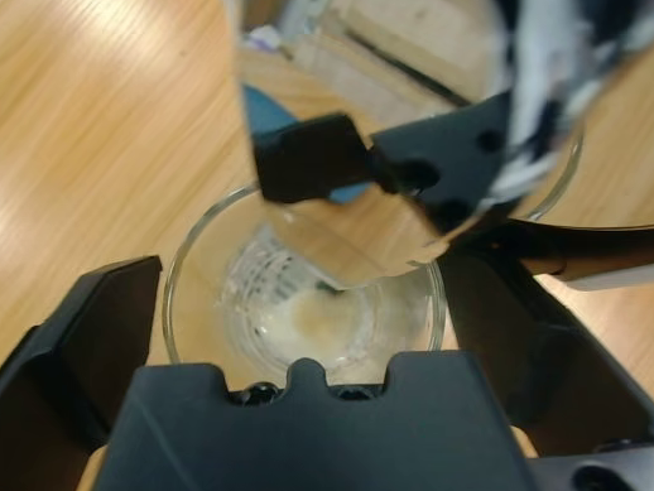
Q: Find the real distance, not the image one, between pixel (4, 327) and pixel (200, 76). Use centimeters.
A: 18.0 cm
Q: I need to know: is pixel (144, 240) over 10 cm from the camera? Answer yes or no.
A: yes
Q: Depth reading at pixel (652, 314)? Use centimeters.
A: 19.9 cm
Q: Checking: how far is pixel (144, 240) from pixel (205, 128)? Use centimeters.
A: 7.3 cm
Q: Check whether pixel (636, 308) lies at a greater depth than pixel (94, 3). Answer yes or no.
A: no
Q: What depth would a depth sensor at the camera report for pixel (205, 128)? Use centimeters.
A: 21.9 cm
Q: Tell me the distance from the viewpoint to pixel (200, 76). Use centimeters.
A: 22.6 cm
